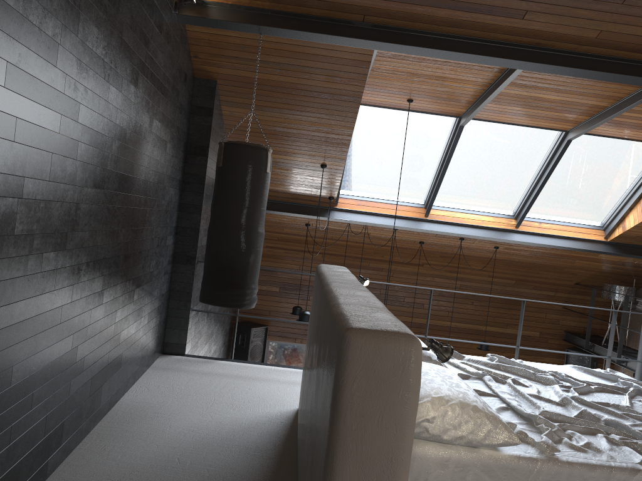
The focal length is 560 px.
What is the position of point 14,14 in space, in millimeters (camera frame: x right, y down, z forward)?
(-1046, -768, 1898)

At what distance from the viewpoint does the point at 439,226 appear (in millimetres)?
7839

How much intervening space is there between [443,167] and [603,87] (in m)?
2.17

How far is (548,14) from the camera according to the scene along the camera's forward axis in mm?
4065

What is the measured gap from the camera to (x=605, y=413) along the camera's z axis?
2.78 m

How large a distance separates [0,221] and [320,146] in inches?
177

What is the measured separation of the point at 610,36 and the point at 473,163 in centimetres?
315

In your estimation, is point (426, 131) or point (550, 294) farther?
point (550, 294)

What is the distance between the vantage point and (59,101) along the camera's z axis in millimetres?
2335

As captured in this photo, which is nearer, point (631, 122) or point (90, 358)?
point (90, 358)

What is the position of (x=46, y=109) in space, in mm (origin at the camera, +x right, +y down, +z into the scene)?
(-1098, -520, 2220)

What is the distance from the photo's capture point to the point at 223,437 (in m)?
3.48

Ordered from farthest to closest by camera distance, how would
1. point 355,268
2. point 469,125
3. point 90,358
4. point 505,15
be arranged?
point 355,268 → point 469,125 → point 505,15 → point 90,358

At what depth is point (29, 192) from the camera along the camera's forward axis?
216 centimetres

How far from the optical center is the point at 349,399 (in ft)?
5.23

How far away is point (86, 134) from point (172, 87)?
1834 millimetres

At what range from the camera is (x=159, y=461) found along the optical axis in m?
3.04

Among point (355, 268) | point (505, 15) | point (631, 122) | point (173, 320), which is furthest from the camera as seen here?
point (355, 268)

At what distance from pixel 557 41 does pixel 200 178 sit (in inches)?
128

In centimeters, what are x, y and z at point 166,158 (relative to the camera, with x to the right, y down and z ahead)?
(-124, -65, 446)

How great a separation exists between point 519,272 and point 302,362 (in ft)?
14.0

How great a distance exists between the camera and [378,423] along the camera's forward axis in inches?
62.8
